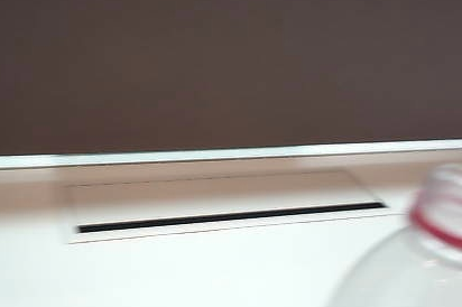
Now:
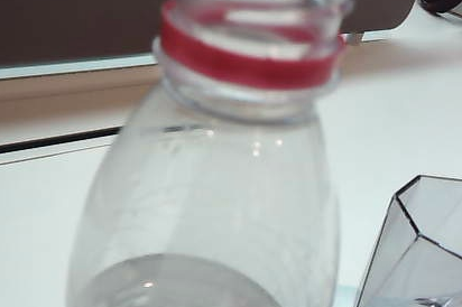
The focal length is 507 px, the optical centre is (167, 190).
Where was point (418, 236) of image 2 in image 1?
out of view
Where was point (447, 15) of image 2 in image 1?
out of view
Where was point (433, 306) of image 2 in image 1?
out of view
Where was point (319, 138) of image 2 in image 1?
hidden
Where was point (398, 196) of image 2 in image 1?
out of view
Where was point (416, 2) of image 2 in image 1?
out of view
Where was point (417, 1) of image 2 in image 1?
out of view
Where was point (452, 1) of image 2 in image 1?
out of view
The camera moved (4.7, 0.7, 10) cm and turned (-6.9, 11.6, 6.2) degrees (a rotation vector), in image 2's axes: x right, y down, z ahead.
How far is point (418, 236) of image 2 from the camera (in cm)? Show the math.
Match in image 1: out of view, so can't triangulate
Depth by eye ≈ 23.4 cm
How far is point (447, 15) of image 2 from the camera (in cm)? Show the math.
Match in image 1: out of view, so can't triangulate
Depth by eye ≈ 103.7 cm
